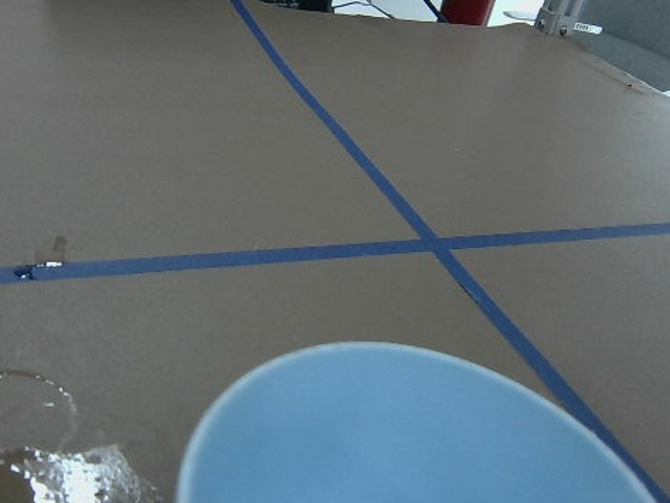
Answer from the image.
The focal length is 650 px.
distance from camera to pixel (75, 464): 7.4 in
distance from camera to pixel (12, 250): 10.2 in
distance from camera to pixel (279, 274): 11.2 in
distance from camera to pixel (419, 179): 15.3 in
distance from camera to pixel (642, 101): 24.4 in
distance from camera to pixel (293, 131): 16.0 in
